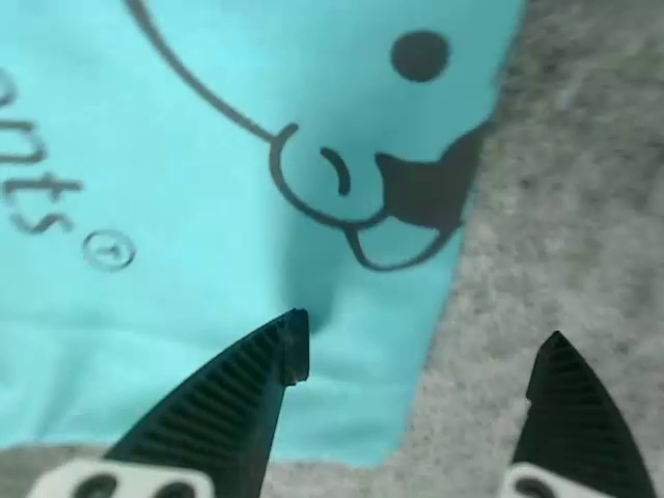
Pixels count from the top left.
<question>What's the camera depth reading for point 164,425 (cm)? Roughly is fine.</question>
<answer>Point 164,425 has a depth from the camera of 9 cm.</answer>
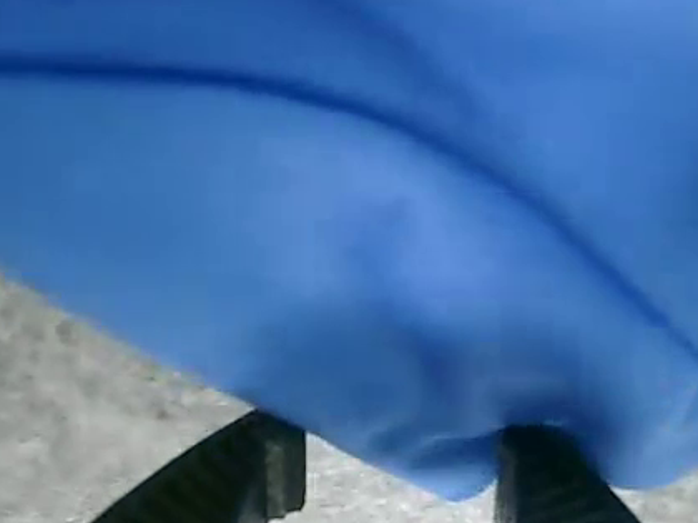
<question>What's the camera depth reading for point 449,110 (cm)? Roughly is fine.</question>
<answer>Point 449,110 has a depth from the camera of 9 cm.</answer>
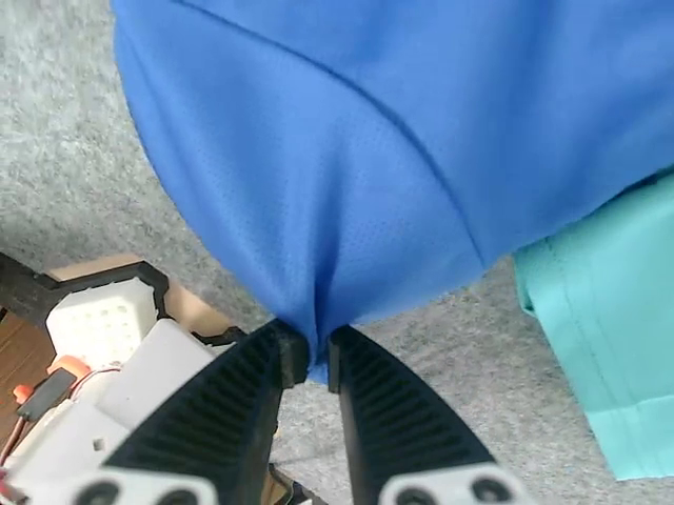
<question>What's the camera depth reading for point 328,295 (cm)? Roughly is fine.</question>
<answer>Point 328,295 has a depth from the camera of 13 cm.</answer>
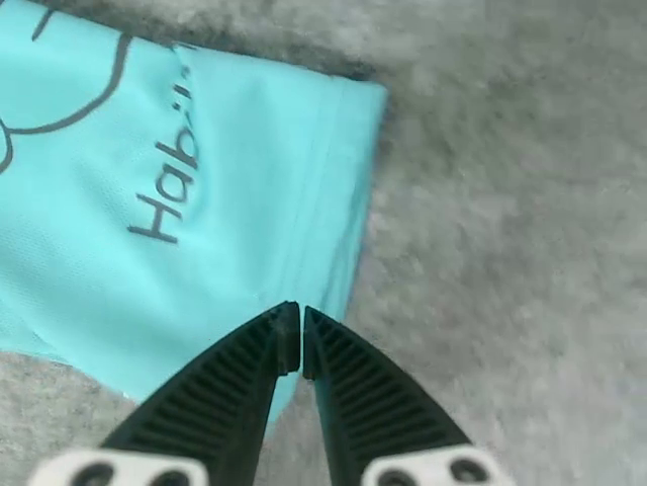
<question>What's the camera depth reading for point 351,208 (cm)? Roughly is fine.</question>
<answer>Point 351,208 has a depth from the camera of 16 cm.</answer>
